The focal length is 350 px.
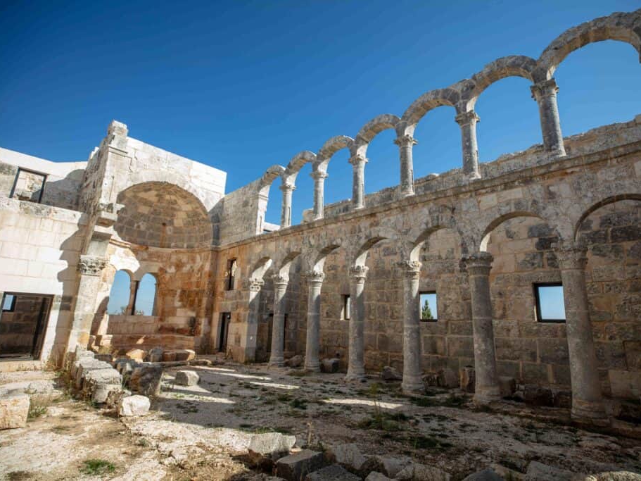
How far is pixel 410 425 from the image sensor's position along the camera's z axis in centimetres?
515

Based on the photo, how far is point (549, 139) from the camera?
6874 millimetres

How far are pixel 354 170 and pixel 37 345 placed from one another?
9874mm

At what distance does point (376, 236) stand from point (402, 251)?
95 cm

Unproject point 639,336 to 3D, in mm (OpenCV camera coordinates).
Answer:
(6356, 1901, 6606)

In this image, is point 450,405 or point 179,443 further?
point 450,405

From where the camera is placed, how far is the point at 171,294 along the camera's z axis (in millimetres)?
14739

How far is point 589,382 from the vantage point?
554 cm

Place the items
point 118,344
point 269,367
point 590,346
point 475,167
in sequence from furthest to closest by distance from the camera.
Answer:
point 118,344 → point 269,367 → point 475,167 → point 590,346

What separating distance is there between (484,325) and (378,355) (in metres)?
4.70

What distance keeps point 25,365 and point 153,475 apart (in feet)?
25.5

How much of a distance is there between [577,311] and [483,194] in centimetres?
282

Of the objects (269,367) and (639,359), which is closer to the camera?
(639,359)

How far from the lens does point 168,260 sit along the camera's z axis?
1495 cm

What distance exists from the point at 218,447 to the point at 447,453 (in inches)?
107

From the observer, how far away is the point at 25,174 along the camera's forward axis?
532 inches

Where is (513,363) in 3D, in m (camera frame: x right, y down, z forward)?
(4.68, 2.97, 8.18)

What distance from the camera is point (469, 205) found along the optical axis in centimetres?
745

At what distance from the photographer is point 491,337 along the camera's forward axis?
6.81 meters

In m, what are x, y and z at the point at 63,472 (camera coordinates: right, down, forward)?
(-2.44, 2.21, 3.39)

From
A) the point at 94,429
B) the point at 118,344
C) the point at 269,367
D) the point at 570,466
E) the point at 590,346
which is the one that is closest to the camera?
the point at 570,466

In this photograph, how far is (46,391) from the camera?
248 inches

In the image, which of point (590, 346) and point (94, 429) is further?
point (590, 346)
